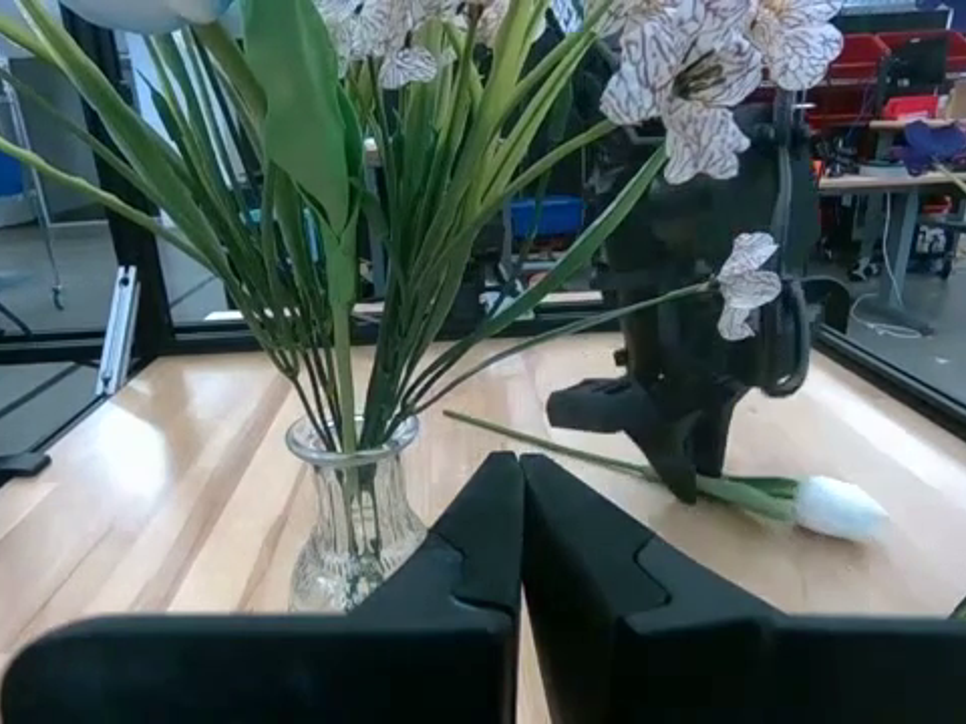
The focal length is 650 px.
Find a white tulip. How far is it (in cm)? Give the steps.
Location: (838, 511)
Endpoints: (833, 535), (848, 482)
Size in the image = √((848 - 833)² + (535 - 482)²) = 55 px
Actual size ≈ 3.3 cm
Distance from the camera = focal length · actual size / size in the image = 650 · 3.3 / 55 = 39.0 cm
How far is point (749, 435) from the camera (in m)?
0.501
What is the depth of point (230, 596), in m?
0.359
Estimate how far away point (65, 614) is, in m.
0.352
